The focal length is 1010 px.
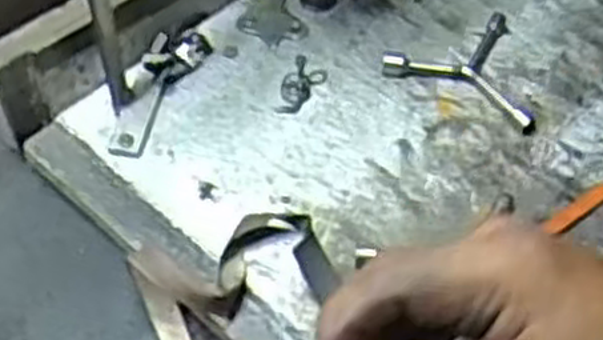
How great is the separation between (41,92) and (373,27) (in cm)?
29.3

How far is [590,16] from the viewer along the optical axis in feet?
3.010

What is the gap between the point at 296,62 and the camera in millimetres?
877

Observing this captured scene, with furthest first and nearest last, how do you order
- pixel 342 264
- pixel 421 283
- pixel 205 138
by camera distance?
pixel 205 138 → pixel 342 264 → pixel 421 283

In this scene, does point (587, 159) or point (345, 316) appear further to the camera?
point (587, 159)

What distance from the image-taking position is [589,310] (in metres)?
0.317

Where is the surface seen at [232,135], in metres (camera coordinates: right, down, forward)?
(-0.056, -0.028, 0.842)

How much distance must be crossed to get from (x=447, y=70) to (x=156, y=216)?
0.920 ft

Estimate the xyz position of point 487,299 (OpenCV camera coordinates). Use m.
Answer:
(0.060, 0.041, 0.320)

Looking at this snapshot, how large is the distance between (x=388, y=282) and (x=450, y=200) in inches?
18.96

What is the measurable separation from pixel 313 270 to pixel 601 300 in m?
0.425

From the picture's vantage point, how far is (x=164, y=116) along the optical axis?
0.845 meters

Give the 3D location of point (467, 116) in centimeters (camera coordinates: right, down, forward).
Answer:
(14.0, -4.5, 84.9)

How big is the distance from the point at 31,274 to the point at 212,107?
19.5 cm

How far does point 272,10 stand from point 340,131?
15.5 cm

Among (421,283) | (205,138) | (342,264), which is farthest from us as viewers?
(205,138)

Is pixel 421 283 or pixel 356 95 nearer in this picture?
pixel 421 283

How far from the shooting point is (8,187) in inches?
33.97

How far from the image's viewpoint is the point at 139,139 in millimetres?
830

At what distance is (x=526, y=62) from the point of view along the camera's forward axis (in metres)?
0.885

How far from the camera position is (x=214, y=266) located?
0.760m

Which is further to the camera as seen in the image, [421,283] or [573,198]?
[573,198]

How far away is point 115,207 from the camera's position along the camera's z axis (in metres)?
0.800
